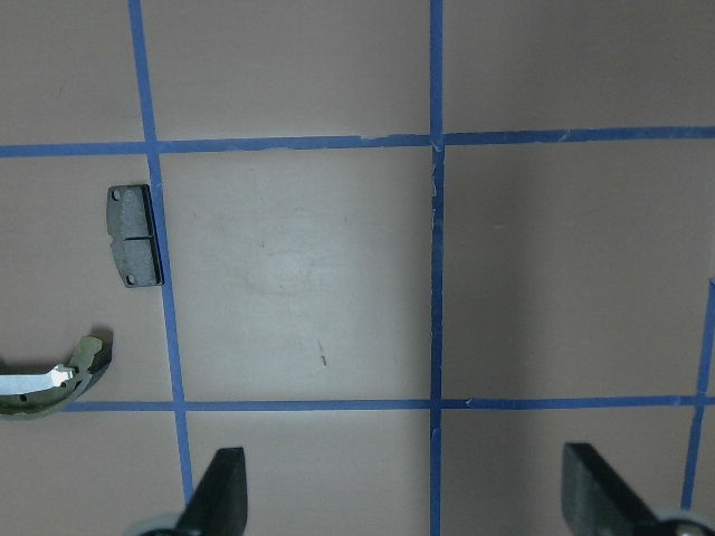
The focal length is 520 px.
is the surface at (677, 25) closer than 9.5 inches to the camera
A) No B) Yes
A
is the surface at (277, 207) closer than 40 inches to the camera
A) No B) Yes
B
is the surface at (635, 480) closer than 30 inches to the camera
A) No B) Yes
B
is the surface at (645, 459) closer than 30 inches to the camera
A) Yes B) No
A
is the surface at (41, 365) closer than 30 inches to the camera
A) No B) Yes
B
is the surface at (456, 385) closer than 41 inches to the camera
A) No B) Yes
B
